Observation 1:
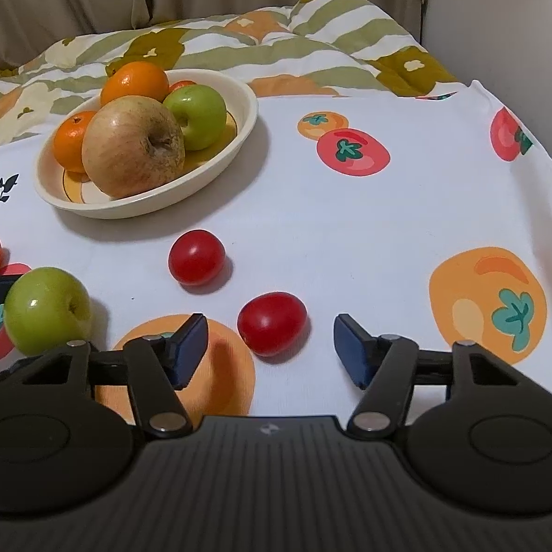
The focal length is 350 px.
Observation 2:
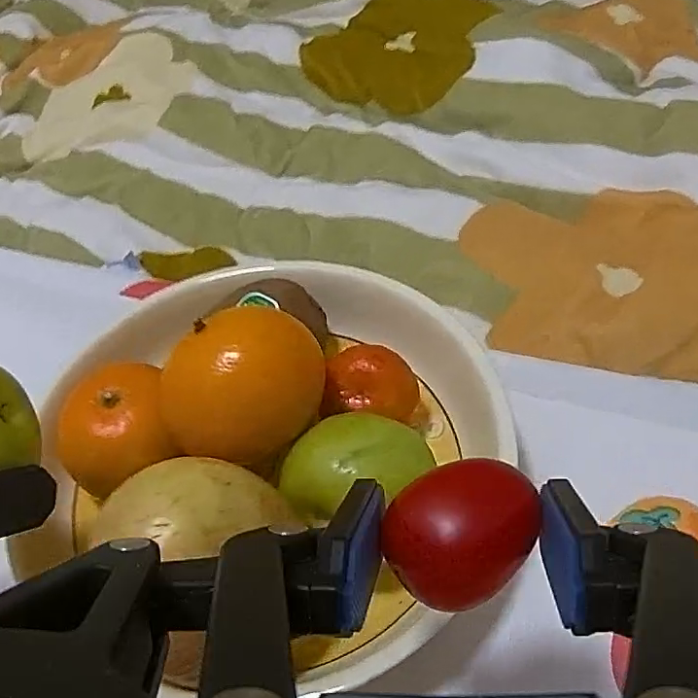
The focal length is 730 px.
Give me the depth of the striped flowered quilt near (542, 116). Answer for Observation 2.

71.2cm.

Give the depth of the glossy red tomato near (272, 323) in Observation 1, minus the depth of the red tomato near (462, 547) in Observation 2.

3.3cm.

